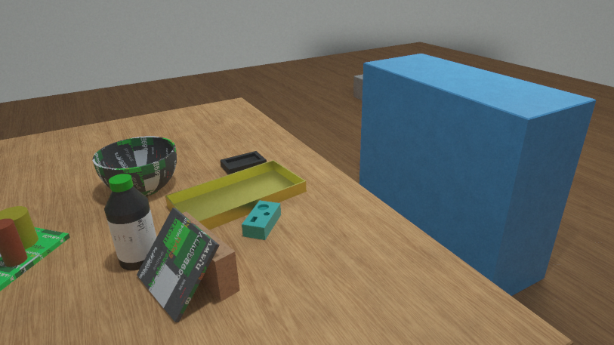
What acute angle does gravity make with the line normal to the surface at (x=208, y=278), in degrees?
90
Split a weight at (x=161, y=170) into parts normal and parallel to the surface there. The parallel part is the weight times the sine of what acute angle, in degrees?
82
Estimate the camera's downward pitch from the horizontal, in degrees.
28
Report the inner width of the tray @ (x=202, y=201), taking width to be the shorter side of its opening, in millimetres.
114
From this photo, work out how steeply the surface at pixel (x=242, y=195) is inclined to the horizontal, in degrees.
0
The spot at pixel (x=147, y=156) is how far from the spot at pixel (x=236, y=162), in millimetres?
186
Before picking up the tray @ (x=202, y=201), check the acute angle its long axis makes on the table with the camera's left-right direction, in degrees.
36
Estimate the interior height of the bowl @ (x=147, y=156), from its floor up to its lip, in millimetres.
76
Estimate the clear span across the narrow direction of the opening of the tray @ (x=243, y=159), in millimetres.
38
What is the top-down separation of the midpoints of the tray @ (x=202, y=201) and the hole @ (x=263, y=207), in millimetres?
90
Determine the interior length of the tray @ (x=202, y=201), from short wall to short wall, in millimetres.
232
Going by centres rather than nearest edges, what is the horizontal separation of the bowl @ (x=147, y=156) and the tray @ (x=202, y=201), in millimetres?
207
